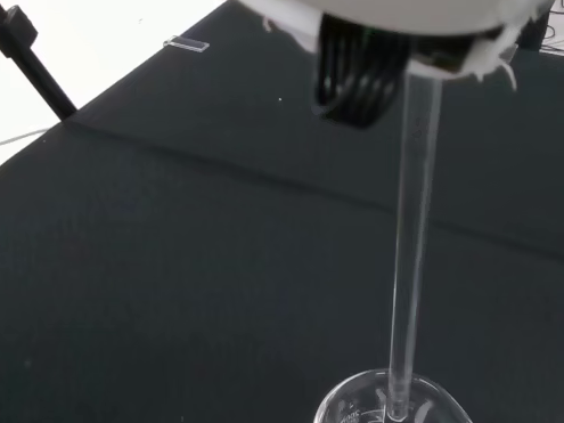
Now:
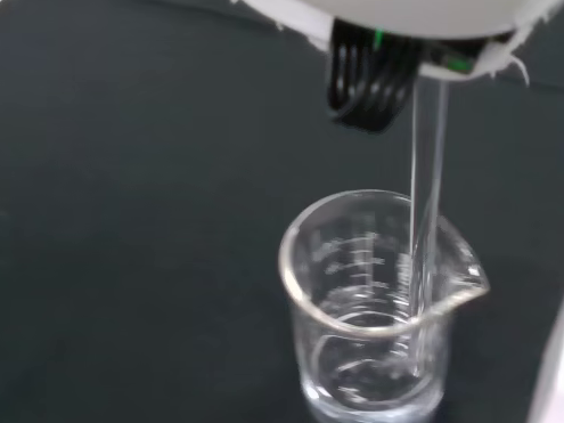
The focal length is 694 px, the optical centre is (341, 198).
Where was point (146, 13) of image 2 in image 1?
[165, 161]
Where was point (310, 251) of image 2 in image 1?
[335, 422]
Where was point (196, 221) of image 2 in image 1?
[213, 373]
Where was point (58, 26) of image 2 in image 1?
[83, 172]
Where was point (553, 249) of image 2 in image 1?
[543, 409]
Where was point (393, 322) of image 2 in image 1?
out of view
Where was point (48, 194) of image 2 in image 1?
[73, 342]
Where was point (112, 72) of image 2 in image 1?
[133, 219]
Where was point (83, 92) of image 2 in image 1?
[107, 239]
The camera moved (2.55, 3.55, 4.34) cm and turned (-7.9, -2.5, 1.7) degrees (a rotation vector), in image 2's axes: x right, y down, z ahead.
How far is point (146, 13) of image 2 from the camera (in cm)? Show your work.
Same point in image 1: (165, 161)
Lens distortion: small
With the camera's turn undone = (165, 161) rotated by (7.9, 2.5, -1.7) degrees = (192, 69)
Shift in y = 69 - 13 = 56 px
Pixels from centre = 69 - 198 = -129 px
Depth = (focal length * move down - pixels from centre * move ahead) / shift = (694 * 3.55 - (-129) * 4.34) / 56 = (2463.7 - (-559.86)) / 56 = 3023.56 / 56 = 54.0 cm
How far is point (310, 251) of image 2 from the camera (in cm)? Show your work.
Same point in image 1: (335, 422)
Lens distortion: small
With the camera's turn undone = (335, 422) rotated by (7.9, 2.5, -1.7) degrees = (370, 320)
Shift in y = 320 - 251 = 69 px
Pixels from centre = 320 - 198 = 122 px
Depth = (focal length * move down - pixels from centre * move ahead) / shift = (694 * 3.55 - 122 * 4.34) / 69 = (2463.7 - 529.48) / 69 = 1934.22 / 69 = 28.0 cm
